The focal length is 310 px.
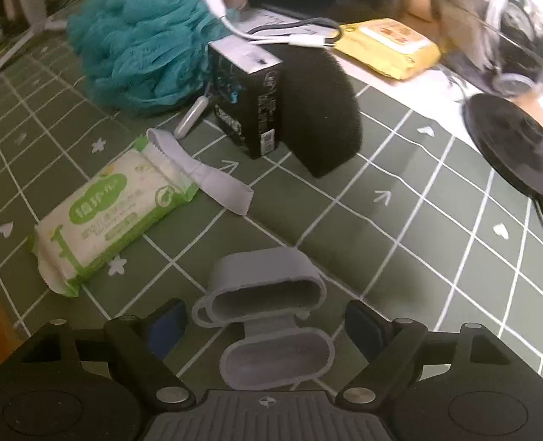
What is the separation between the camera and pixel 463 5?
0.224 m

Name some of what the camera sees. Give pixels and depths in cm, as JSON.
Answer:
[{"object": "black sponge", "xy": [320, 111], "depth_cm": 19.1}, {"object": "green-and-white tissue pack", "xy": [110, 217], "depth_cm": 16.4}, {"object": "grey silicone earbud case", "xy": [271, 319], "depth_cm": 13.9}, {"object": "small black carton", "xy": [248, 102], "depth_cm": 17.6}]

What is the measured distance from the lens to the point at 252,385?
0.425 ft

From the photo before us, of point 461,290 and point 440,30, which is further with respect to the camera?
point 440,30

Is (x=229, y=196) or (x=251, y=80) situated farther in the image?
(x=229, y=196)

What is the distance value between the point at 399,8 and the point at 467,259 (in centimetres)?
39.3

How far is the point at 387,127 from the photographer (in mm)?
249

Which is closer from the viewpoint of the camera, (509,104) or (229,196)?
(229,196)

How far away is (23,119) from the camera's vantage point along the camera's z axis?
0.794 ft

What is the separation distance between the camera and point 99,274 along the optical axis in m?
0.167

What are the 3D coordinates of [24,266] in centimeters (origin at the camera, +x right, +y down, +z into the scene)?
(-16.5, 3.0, 16.4)

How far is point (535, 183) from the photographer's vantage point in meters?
0.217

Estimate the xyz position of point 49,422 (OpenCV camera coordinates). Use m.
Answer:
(-0.039, 0.035, 0.037)

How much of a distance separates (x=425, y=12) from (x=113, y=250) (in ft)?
1.875

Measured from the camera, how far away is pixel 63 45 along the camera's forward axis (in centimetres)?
32.9

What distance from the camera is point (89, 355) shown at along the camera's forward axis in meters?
0.073

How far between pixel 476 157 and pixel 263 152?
0.635 ft

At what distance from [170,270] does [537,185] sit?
0.311m
